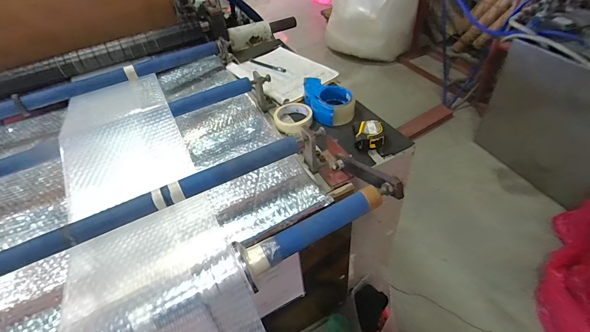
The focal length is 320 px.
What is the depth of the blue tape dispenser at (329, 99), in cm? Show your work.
Edge pixels: (304, 100), (355, 100)
Real span ≈ 12.9 cm
Span in the image = 355 − 304 = 51 px
Depth = focal length × real span / span in the image = 320 × 12.9 / 51 = 80.9 cm
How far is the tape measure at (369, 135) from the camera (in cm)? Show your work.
Edge pixels: (354, 135), (385, 135)
Real span ≈ 6.9 cm
Span in the image = 385 − 354 = 31 px
Depth = focal length × real span / span in the image = 320 × 6.9 / 31 = 71.2 cm
